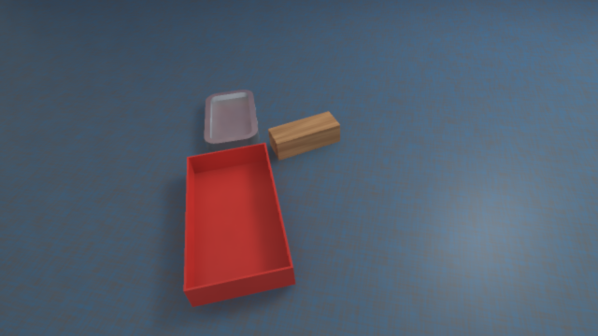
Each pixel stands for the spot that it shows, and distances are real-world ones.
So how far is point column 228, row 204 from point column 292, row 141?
about 0.104 m
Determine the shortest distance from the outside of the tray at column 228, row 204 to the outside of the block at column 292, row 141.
about 0.011 m
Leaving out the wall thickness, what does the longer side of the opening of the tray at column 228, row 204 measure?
about 0.163 m
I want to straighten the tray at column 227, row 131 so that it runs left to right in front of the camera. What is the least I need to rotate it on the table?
about 81°
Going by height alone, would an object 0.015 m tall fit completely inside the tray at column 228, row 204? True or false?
true
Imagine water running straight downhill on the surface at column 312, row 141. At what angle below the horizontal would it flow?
about 90°
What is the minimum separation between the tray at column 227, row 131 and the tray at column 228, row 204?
about 0.028 m
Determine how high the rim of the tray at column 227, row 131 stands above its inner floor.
about 0.008 m
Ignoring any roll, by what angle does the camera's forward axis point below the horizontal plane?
about 43°
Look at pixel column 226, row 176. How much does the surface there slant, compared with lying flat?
about 0°
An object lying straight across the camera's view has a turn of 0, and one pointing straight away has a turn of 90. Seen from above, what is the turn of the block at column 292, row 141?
about 22°
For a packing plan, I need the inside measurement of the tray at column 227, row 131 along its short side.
about 0.052 m
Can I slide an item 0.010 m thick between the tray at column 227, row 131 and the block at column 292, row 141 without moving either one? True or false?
true
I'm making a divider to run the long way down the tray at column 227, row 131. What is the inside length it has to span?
about 0.101 m
